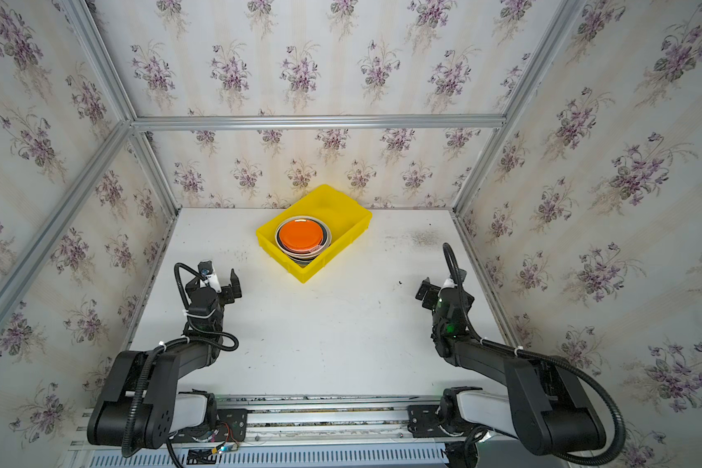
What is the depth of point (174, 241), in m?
1.13
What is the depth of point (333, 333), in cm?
89.3
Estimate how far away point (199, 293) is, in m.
0.69
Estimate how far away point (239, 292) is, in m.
0.84
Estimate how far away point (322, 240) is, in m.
1.04
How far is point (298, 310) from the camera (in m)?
0.96
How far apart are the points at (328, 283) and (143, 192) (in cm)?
72.7
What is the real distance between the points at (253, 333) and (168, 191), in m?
0.64
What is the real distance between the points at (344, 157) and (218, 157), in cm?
47.4
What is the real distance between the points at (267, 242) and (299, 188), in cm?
32.6
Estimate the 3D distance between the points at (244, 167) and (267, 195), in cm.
14.6
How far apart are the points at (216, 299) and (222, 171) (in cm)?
64.2
